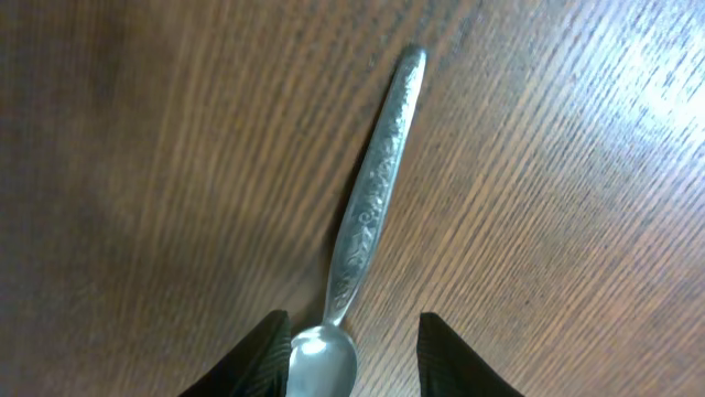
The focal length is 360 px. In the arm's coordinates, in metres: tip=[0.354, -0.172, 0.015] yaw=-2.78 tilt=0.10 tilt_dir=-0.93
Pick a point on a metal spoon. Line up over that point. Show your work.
Metal spoon: pixel (324, 351)
Where the gripper would land: (351, 284)
Offset right in the picture: about -0.010 m
Offset up in the picture: about -0.029 m
Picture right, in the arm's axes = (cos(yaw), sin(yaw)) = (cos(-2.78), sin(-2.78)) = (-0.935, -0.354)
Picture up, in the arm's axes = (-sin(yaw), cos(yaw)) = (0.354, -0.935)
Move = offset right * picture right + offset up * picture up = -0.010 * (-0.935, -0.354) + (-0.029) * (0.354, -0.935) = (-0.001, 0.031) m
Target = tip + move = (0.354, -0.172) + (-0.001, 0.031) = (0.353, -0.141) m
Distance to move = sqrt((-0.001)^2 + 0.031^2) = 0.031 m
Lined up before the move (within 0.02 m)? 0.031 >= 0.02, so no
